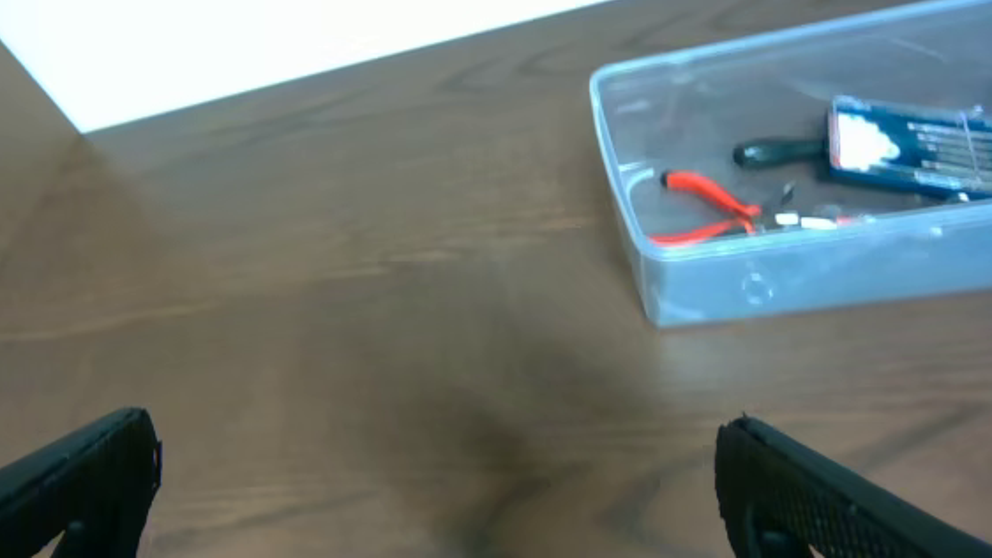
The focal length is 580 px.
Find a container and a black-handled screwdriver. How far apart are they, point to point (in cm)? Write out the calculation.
Container: at (687, 101), depth ≈ 44.5 cm
Black-handled screwdriver: at (761, 152), depth ≈ 45.0 cm
Offset across the image ≈ 7.2 cm
Depth offset = 45.0 − 44.5 = 0.5 cm
Total distance = √(offset across the image² + depth offset²) = √(7.2² + 0.5²) = 7.2 cm
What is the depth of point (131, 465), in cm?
8.8
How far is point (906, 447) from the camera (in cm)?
31.1
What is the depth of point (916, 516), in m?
0.063
